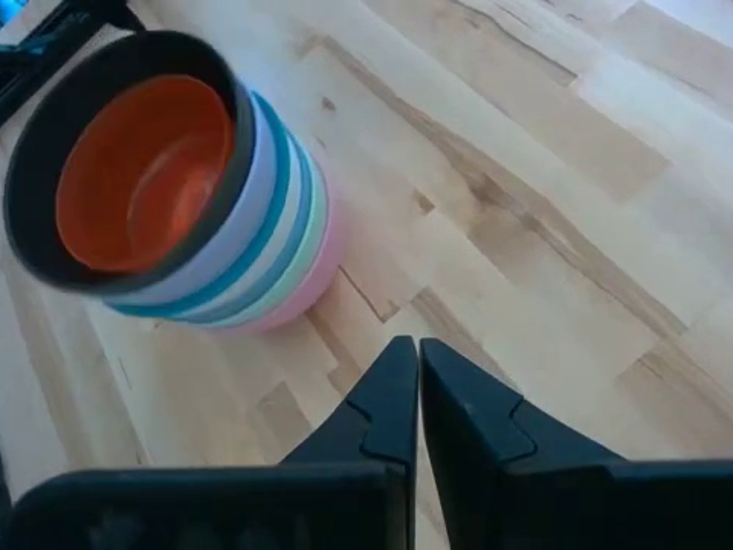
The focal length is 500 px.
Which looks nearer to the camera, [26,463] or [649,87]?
[649,87]

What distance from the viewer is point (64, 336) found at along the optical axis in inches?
19.27

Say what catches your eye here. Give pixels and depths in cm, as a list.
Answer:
- black bowl (29, 153): 28.7 cm

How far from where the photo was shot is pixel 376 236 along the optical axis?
39.1cm

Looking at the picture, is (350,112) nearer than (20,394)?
Yes

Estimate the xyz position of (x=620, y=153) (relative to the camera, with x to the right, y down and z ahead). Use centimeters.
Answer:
(17.6, -8.4, 33.7)

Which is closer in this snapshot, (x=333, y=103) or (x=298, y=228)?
(x=298, y=228)

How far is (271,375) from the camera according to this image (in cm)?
38.8

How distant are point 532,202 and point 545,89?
0.311 ft

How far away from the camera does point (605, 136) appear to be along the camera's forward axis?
34.4 centimetres

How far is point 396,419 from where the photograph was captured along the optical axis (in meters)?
0.069

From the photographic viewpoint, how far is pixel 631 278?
1.015 feet

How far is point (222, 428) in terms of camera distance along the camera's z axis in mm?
390

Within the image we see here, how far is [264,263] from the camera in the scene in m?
0.279

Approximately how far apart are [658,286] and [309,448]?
306 millimetres

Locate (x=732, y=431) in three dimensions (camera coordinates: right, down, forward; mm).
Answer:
(201, 86, 265)

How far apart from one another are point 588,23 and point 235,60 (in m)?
0.341

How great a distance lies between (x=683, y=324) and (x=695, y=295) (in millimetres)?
19
